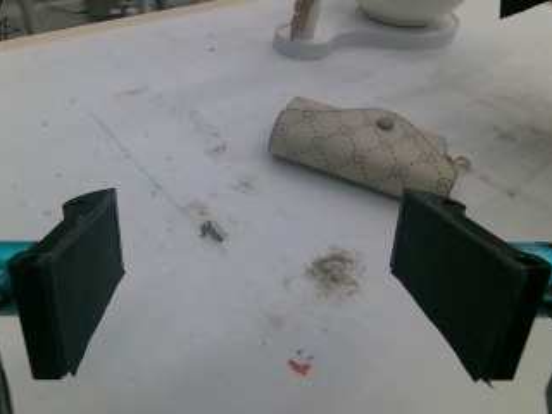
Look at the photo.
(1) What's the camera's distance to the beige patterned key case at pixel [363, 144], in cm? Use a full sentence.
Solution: The beige patterned key case at pixel [363, 144] has a depth from the camera of 22.2 centimeters.
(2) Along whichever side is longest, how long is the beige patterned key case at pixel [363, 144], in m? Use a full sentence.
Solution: The object referred to as the beige patterned key case at pixel [363, 144] is roughly 0.106 meters long.
